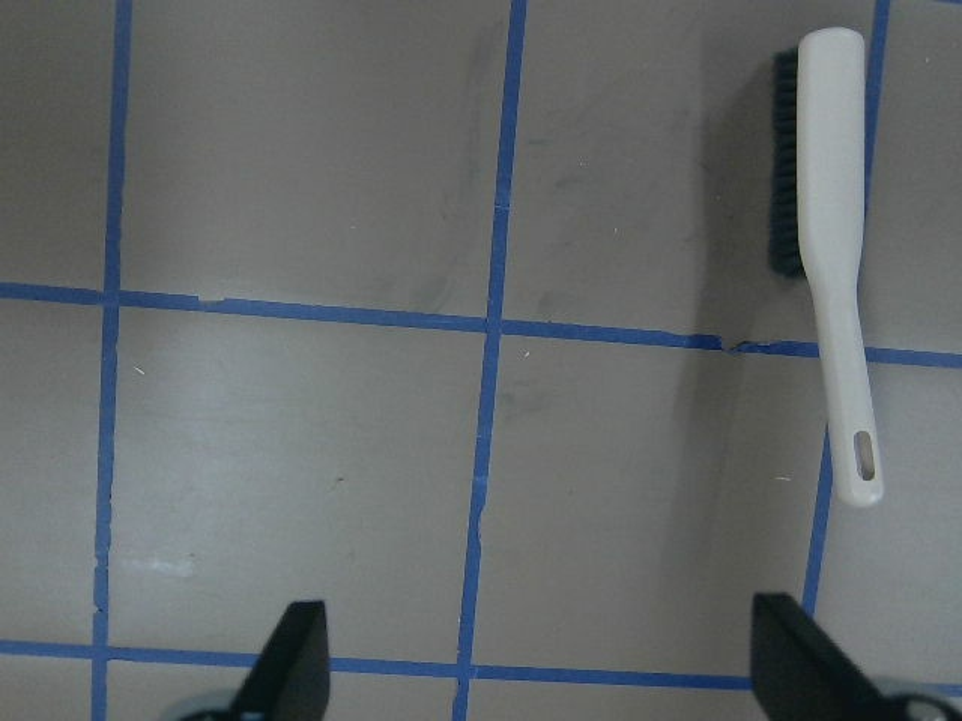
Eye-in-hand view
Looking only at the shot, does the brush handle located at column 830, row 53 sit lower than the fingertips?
no

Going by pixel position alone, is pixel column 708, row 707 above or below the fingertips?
below

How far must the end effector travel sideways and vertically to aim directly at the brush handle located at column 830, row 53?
right 187 millimeters, up 213 millimeters

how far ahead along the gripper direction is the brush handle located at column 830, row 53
~259 millimeters

